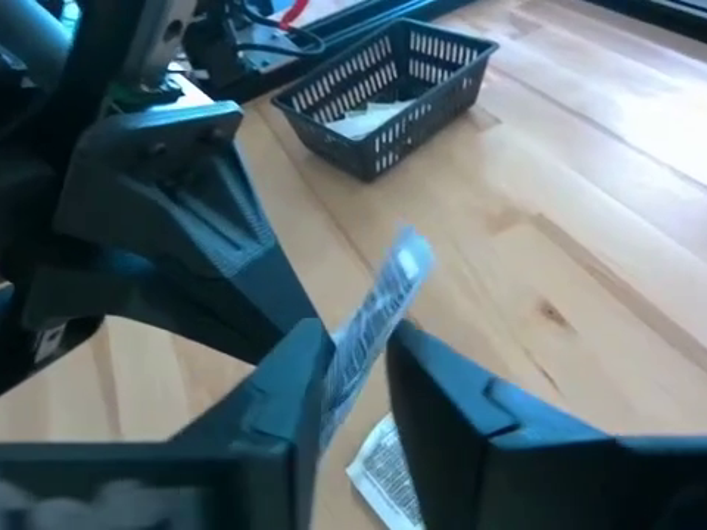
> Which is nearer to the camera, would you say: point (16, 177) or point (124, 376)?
Point (16, 177)
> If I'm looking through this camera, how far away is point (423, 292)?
0.310 m
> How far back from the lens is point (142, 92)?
0.114 m
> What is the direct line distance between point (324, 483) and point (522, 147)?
0.283 m
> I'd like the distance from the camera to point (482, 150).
0.386 m
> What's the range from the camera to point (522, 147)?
0.379 m
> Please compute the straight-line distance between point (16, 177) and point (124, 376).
0.230 m
